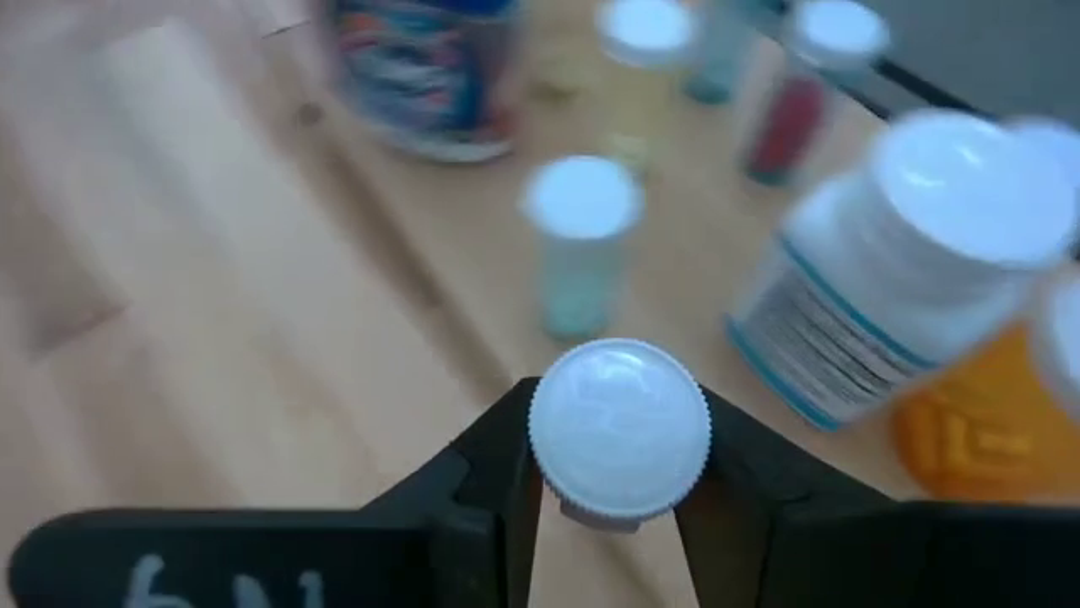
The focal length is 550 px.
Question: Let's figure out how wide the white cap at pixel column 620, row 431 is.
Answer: Close to 2.6cm.

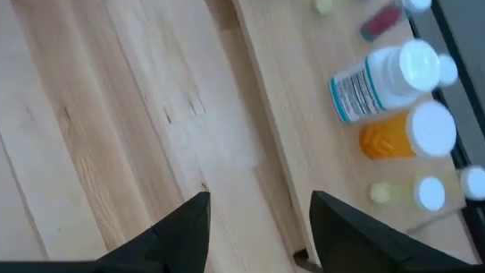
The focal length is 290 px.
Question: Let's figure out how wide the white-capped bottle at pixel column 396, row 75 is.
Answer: Close to 4.8cm.

